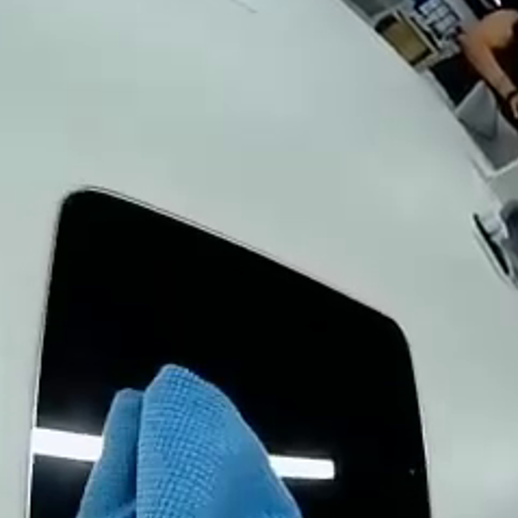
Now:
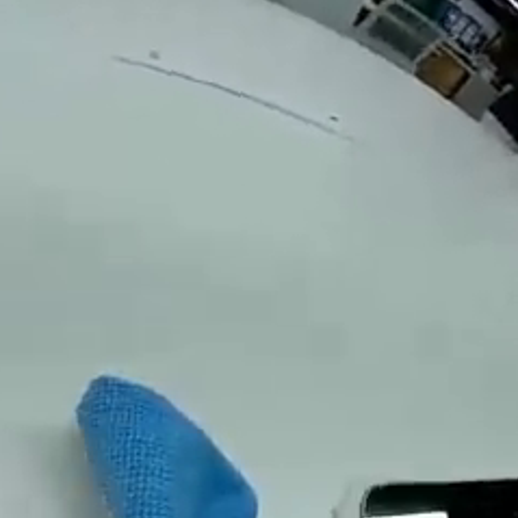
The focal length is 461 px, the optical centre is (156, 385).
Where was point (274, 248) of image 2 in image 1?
[66, 20]
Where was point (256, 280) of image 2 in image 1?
[29, 32]
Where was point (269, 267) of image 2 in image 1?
[50, 28]
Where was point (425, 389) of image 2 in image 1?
[216, 160]
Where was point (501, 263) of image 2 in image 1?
[379, 140]
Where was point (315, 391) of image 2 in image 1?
[51, 111]
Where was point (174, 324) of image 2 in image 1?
out of view
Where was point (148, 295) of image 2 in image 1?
out of view
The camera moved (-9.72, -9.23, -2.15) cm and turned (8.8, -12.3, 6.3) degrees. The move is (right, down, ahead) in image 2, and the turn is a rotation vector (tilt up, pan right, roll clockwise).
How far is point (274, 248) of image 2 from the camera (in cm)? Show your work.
Match in image 1: (66, 20)
Lens distortion: too large to triangulate
Depth by eye ≈ 26.2 cm
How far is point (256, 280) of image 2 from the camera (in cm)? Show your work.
Match in image 1: (29, 32)
Lens distortion: too large to triangulate
Depth by eye ≈ 24.3 cm
